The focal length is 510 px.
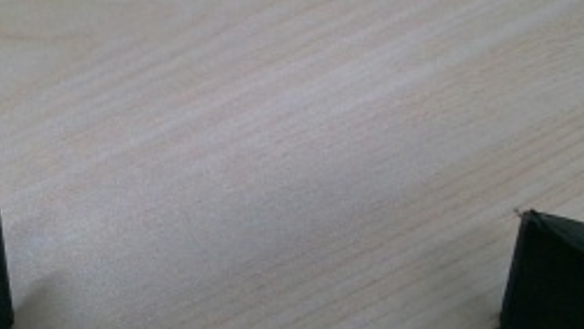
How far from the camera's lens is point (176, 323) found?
0.09 meters

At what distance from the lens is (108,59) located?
0.405ft

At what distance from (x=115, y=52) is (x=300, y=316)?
7.9cm

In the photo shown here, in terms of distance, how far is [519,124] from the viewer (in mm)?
127

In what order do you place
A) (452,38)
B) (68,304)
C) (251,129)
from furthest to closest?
1. (452,38)
2. (251,129)
3. (68,304)

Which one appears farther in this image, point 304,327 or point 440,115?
point 440,115

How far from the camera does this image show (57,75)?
0.12m

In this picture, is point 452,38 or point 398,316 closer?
point 398,316

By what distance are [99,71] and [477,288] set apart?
9.8cm

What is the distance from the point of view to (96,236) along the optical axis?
0.10 m

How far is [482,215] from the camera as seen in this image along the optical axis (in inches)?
4.48

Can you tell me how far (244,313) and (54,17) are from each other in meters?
0.09

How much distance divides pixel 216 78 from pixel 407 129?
47 millimetres

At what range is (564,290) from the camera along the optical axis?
0.08 metres

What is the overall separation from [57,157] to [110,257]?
1.10 inches

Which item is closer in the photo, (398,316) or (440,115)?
(398,316)

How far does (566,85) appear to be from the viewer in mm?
135

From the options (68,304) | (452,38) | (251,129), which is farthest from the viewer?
(452,38)

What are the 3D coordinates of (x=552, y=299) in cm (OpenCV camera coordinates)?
(3.7, 2.0, 7.8)

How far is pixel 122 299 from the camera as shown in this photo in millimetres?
94

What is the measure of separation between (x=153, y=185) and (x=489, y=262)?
7.1 cm

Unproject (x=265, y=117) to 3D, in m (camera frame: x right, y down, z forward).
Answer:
(-0.007, -0.011, 0.120)

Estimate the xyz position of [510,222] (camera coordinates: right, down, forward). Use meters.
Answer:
(0.045, 0.013, 0.114)
